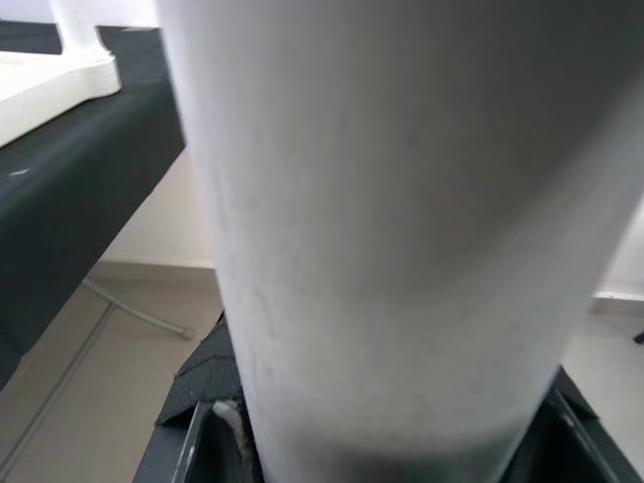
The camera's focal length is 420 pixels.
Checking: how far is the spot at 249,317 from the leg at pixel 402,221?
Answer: The distance from the spot at 249,317 to the leg at pixel 402,221 is 2.7 centimeters.
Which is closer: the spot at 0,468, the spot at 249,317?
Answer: Of the spot at 249,317 and the spot at 0,468, the one nearer the lens is the spot at 249,317.
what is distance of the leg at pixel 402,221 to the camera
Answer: The photo places the leg at pixel 402,221 at a depth of 4.9 centimeters.
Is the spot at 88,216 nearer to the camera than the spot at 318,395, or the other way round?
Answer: In this photo, of the spot at 318,395 and the spot at 88,216, the one closer to the camera is the spot at 318,395.
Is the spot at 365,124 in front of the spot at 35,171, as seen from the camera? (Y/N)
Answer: Y
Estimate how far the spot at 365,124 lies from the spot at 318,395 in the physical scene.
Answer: Measured in 3D, the distance from the spot at 318,395 to the spot at 365,124 is 3.9 centimeters.
